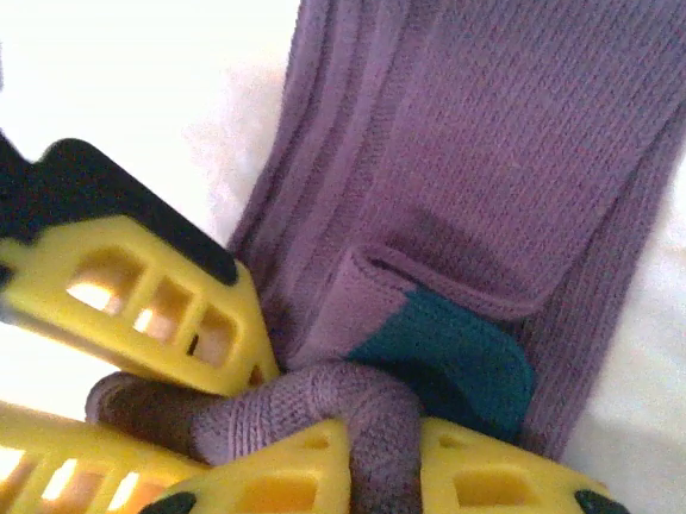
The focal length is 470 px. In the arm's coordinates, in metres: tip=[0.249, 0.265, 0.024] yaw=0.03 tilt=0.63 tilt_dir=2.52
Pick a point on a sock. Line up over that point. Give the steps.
Sock: at (323, 409)
Where the gripper would land: (417, 415)
Error right in the picture: about -0.004 m
Error up in the picture: about 0.011 m
Picture right, in the arm's axes = (cos(yaw), sin(yaw)) = (cos(0.03), sin(0.03)) = (1.000, 0.030)
Picture up, in the arm's axes = (-sin(yaw), cos(yaw)) = (-0.030, 1.000)
Move = error right * picture right + error up * picture up = -0.004 * (1.000, 0.030) + 0.011 * (-0.030, 1.000) = (-0.004, 0.011) m
Target = tip + move = (0.249, 0.265) + (-0.004, 0.011) = (0.245, 0.276) m
Length of the move = sqrt((-0.004)^2 + 0.011^2) = 0.012 m
Already lined up (within 0.02 m)? 0.012 < 0.02, so yes
